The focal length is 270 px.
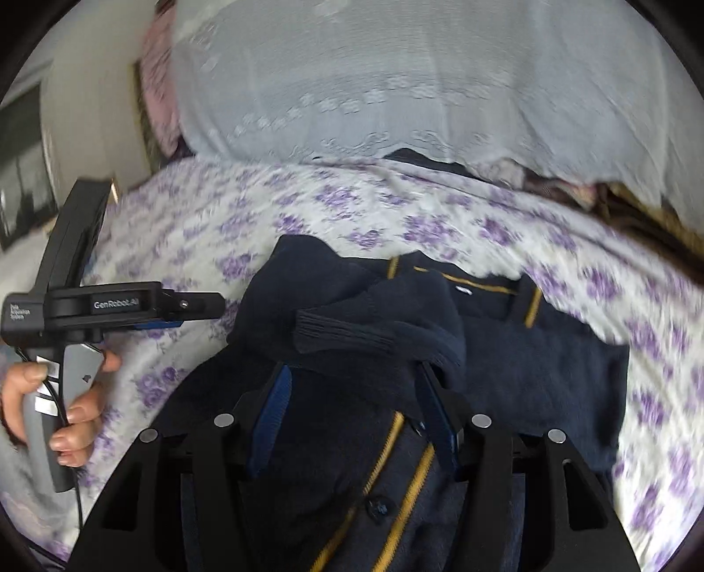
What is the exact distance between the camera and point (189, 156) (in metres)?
0.91

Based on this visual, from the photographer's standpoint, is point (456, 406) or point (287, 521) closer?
point (456, 406)

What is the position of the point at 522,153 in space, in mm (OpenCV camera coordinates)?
(312, -270, 376)

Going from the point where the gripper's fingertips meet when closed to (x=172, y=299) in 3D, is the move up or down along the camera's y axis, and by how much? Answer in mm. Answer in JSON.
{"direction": "up", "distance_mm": 36}

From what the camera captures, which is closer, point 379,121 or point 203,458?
point 203,458

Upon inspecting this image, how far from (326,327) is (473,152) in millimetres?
472

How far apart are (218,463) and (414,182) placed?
449 millimetres

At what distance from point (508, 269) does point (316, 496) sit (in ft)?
0.94

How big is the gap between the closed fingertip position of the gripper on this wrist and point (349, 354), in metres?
0.04

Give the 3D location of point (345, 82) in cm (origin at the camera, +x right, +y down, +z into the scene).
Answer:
(-1.9, -48.6, 46.2)

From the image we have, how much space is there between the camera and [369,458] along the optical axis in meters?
0.14

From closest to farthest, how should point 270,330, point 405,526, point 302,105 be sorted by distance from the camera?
point 405,526
point 270,330
point 302,105

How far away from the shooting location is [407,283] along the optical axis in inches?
7.96

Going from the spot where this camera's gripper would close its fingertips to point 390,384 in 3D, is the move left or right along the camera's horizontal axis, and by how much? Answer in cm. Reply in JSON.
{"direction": "right", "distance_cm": 2.2}

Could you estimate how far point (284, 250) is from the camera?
0.25 meters

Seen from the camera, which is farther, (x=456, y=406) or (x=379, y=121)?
(x=379, y=121)

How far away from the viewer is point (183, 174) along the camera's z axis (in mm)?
731

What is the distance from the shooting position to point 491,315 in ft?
0.74

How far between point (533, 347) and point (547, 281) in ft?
0.39

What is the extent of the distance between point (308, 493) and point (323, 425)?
4.5 centimetres

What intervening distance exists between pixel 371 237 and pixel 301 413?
244mm

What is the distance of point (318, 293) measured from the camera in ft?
0.73

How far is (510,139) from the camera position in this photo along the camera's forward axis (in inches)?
14.75

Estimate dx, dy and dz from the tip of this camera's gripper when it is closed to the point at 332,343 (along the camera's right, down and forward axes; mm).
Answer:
(-15, -8, 43)

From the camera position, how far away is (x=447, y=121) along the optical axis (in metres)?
0.43

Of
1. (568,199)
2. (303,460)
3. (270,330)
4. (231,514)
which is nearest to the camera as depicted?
(231,514)

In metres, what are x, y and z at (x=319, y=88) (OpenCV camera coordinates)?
(-0.082, -0.499, 0.494)
